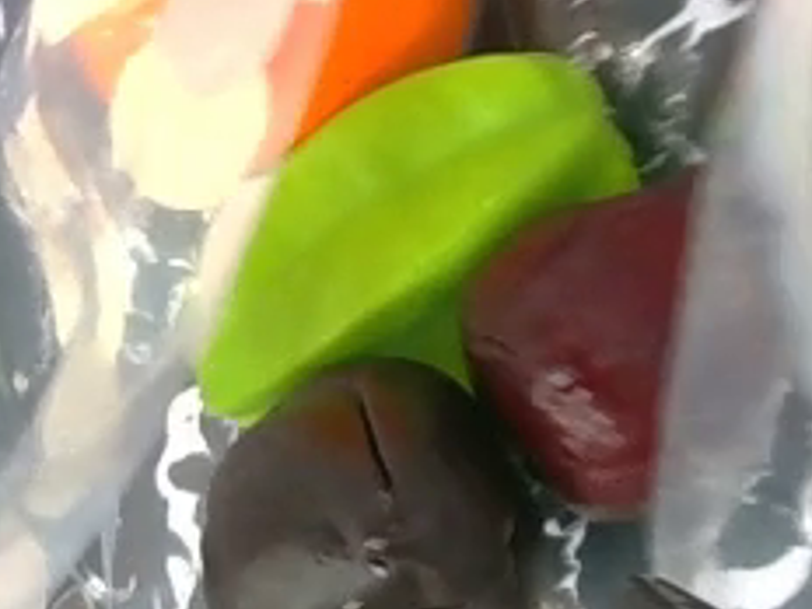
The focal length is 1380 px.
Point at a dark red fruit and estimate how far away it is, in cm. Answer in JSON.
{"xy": [568, 316], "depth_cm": 21.3}
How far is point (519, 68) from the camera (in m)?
0.231
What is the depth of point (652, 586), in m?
0.139
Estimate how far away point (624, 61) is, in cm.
26.6
